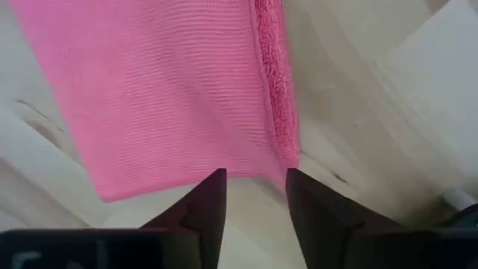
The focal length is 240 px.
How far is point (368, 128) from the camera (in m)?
0.146
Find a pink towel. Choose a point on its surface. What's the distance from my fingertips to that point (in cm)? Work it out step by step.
Where the fingertips would meet: pixel (262, 176), depth ≈ 10.9 cm
Pink towel: pixel (166, 69), depth ≈ 14.3 cm
Ahead = object depth - fingertip depth = 14.3 - 10.9 = 3.4 cm
Right of the fingertips ≈ -5.3 cm
Down from the fingertips ≈ -5.7 cm
Straight-line distance = √(ahead² + right² + down²) = √(3.4² + (-5.3)² + (-5.7)²) = 8.5 cm
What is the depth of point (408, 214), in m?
0.164
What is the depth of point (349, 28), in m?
0.127
